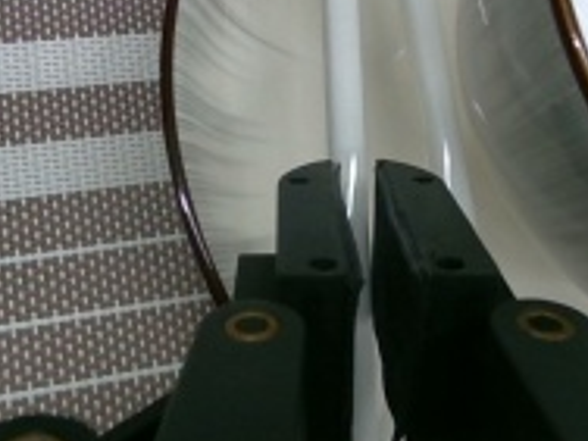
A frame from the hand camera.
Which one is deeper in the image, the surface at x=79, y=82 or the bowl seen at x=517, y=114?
The surface at x=79, y=82.
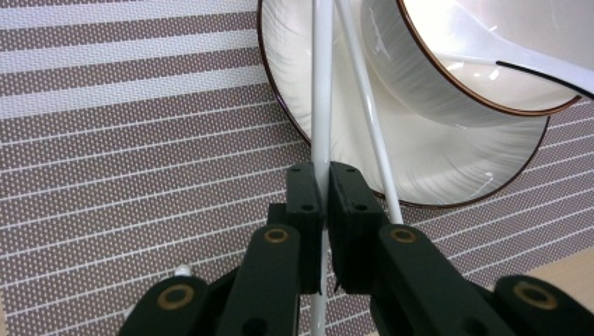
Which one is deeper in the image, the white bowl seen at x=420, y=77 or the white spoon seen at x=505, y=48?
The white spoon.
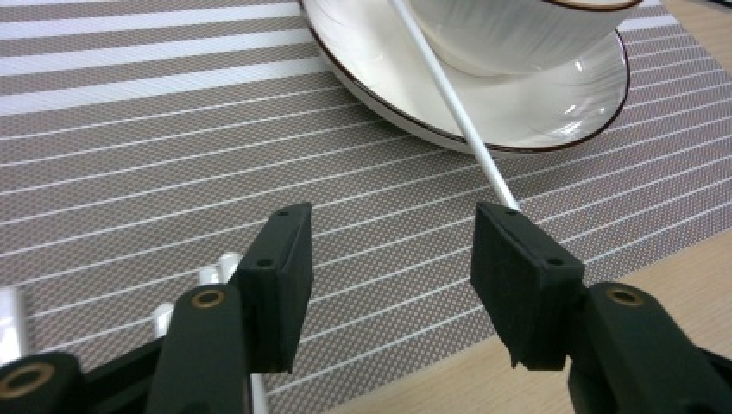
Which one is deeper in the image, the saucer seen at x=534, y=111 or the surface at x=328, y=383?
The saucer seen at x=534, y=111.
